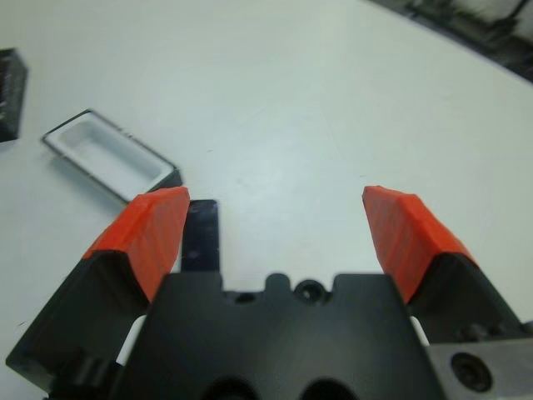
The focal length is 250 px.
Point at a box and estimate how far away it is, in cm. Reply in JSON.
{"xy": [111, 155], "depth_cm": 21.3}
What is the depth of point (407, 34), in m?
0.421
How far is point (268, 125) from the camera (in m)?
0.263
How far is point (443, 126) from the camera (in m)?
0.308
